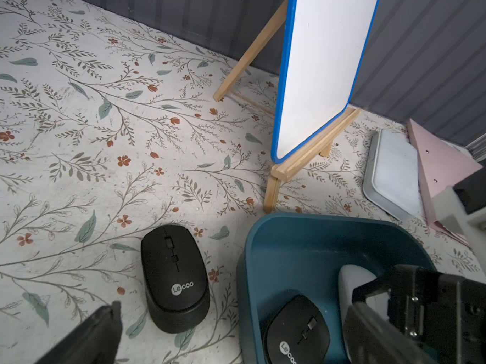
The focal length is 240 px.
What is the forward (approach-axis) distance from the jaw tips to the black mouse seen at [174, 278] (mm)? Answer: about 98 millimetres
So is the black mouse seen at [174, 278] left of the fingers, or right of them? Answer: left
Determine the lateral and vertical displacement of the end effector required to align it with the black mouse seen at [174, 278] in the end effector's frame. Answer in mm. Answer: left: 51 millimetres, then down: 87 millimetres
